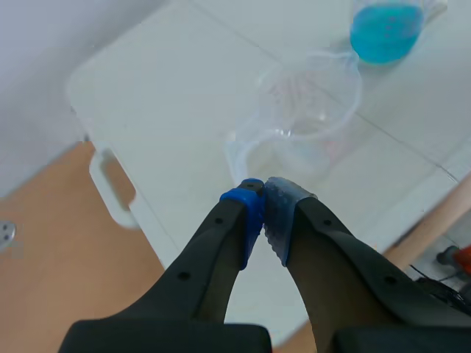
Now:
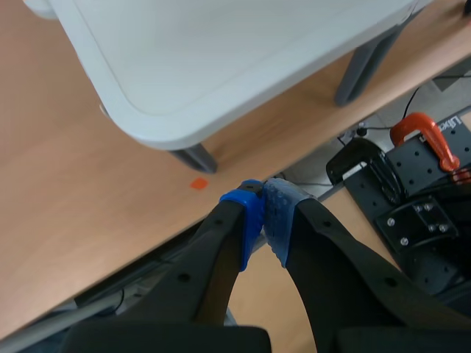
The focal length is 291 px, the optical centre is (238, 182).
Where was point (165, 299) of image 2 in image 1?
on the gripper
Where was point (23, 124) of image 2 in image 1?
[91, 298]
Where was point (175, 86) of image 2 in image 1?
[258, 293]
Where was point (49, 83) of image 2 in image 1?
[114, 255]
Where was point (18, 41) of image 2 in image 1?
[89, 220]
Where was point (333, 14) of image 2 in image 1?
[387, 207]
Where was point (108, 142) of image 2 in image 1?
hidden
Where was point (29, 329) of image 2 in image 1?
out of view
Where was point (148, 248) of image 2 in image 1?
out of view
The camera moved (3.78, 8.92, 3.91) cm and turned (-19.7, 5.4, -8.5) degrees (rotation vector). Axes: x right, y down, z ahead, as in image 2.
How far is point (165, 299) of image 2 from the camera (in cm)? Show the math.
Match in image 1: it moves with the camera, so can't triangulate
Depth ≈ 6.2 cm
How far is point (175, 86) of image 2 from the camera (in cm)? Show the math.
Match in image 1: (258, 293)
Lens distortion: small
Corrected for the turn = (258, 293) rotated by (19.7, -5.4, 8.5) degrees = (222, 188)
Parallax in y = 188 - 86 = 102 px
Pixels from centre = 188 - 182 = 6 px
Depth = (focal length × move down - pixels from centre × move ahead) / parallax = (291 × 8.92 - 6 × 3.91) / 102 = (2595.72 - 23.46) / 102 = 2572.26 / 102 = 25.2 cm
